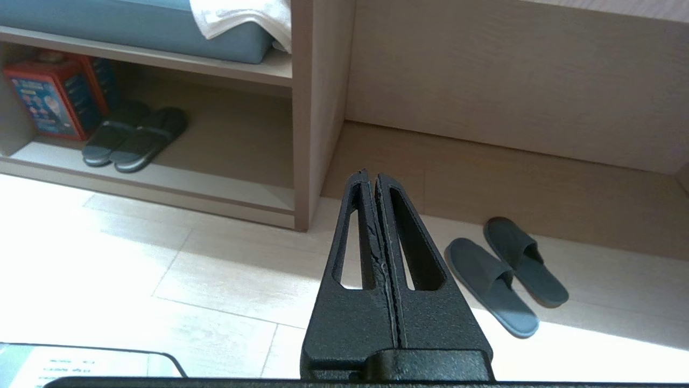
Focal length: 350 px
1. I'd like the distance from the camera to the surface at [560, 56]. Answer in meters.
Depth: 0.990 m.
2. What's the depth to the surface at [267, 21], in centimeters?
I'd say 59.5 cm.
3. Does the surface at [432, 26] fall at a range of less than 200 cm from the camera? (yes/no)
Yes
